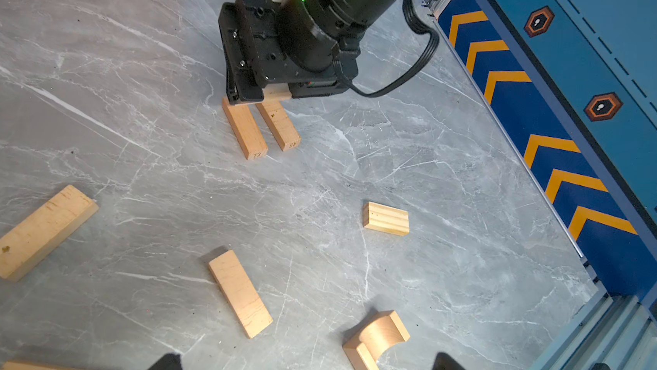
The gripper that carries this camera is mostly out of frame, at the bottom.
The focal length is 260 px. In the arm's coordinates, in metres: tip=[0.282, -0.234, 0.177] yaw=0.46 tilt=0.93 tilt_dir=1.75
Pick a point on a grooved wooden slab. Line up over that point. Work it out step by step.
Grooved wooden slab: pixel (11, 257)
Where the gripper would land: (242, 354)
Error right in the picture ≈ -0.176 m
Error up in the picture ≈ 0.065 m
Picture right, in the arm's axes = (cos(yaw), sin(yaw)) = (cos(0.46), sin(0.46)) = (0.896, 0.444)
Picture up, in the arm's axes = (-sin(yaw), cos(yaw)) = (-0.444, 0.896)
Move = error right × picture right + error up × picture up = -0.176 × (0.896, 0.444) + 0.065 × (-0.444, 0.896) = (-0.187, -0.020) m
Target = tip + move = (0.282, -0.234) + (-0.187, -0.020) = (0.095, -0.254) m
Distance to move = √((-0.187)² + (-0.020)²) = 0.188 m
Lined up before the move (within 0.02 m)? 0.188 ≥ 0.02, so no
